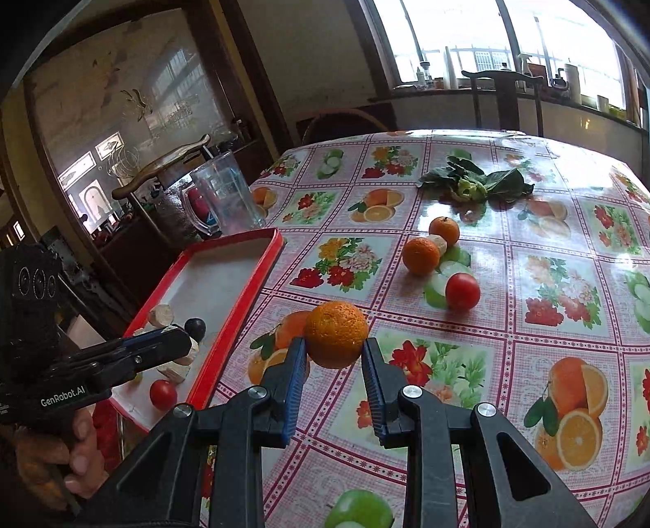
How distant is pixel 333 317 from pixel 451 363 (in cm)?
11.0

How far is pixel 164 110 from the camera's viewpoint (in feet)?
3.559

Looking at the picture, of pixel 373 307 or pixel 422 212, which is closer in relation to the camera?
pixel 373 307

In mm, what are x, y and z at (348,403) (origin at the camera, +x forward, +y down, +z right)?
(163, 101, 17)

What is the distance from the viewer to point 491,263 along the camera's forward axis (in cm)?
21.5

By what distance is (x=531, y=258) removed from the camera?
199 mm

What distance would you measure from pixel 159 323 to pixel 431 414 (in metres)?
0.352

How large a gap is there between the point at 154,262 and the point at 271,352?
3.962 feet

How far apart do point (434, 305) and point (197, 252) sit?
0.395 m

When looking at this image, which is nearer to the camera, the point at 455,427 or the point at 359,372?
the point at 455,427

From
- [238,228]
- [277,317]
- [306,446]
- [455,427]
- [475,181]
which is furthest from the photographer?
[238,228]

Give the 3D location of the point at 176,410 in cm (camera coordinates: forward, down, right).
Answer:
(6.2, 4.7, -5.0)

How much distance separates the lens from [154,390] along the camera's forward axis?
0.185 meters

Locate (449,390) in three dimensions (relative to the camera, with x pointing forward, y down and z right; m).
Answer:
(0.145, 0.087, 0.087)

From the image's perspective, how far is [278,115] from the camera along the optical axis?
5.275 ft

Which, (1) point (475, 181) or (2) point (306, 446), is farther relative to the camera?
(1) point (475, 181)

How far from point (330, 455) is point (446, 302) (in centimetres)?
15.7

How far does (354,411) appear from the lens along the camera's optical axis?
6.15 inches

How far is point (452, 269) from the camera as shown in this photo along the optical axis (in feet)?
0.748

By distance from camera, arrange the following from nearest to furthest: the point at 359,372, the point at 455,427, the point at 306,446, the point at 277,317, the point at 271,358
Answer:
1. the point at 455,427
2. the point at 306,446
3. the point at 359,372
4. the point at 271,358
5. the point at 277,317

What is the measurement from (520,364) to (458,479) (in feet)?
0.311

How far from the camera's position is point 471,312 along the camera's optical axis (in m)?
0.185

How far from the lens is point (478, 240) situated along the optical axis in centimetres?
24.5
